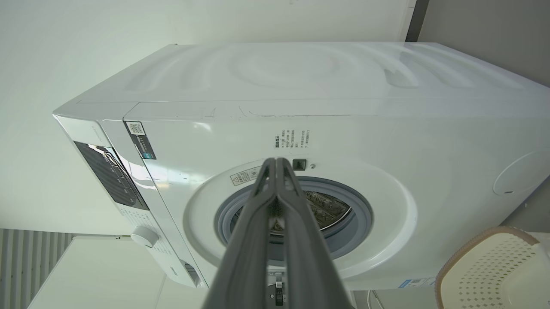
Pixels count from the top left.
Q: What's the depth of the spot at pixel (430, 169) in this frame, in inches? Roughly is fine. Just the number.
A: 13
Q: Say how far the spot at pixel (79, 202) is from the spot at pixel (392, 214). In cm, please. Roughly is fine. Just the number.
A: 164
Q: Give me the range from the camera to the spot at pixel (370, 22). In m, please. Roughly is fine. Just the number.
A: 0.74
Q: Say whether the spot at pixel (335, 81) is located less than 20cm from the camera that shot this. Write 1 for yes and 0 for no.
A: 0
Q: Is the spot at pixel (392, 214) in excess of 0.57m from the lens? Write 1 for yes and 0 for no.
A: 0
